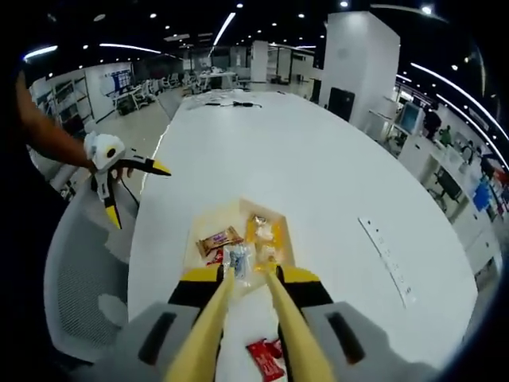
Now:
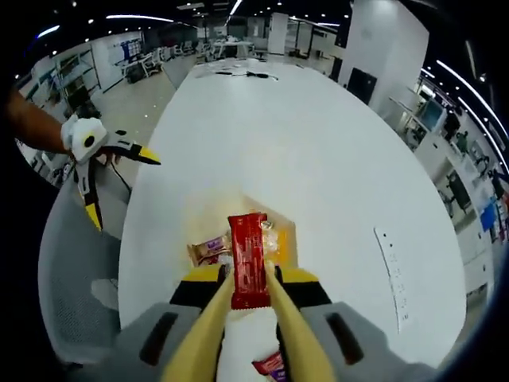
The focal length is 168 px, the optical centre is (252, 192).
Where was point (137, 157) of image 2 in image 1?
[151, 169]
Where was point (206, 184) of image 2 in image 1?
[207, 195]
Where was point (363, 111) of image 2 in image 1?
[341, 125]
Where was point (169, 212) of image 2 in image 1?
[176, 218]
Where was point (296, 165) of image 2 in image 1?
[282, 175]
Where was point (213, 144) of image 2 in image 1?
[210, 164]
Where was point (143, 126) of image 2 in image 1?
hidden
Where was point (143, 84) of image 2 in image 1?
[134, 116]
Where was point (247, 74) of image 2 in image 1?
[234, 104]
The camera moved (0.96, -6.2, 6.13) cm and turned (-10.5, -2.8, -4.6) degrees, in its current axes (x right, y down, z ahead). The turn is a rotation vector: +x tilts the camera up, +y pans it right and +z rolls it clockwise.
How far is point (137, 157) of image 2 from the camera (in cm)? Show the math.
Same point in image 1: (151, 169)
Lens distortion: too large to triangulate
Estimated depth ≈ 26.0 cm
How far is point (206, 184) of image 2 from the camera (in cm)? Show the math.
Same point in image 1: (207, 195)
Lens distortion: small
Corrected for the turn = (207, 195) rotated by (10.5, 2.8, 4.6) degrees = (216, 161)
Disparity in y = 161 − 184 = -23 px
Pixels from centre = 161 − 192 = -31 px
Depth = (focal length × move down − pixels from centre × move ahead) ÷ disparity = (168 × (-6.2) − (-31) × 6.13) ÷ (-23) = (-1041.6 − (-190.03)) ÷ (-23) = -851.57 ÷ (-23) = 37.0 cm
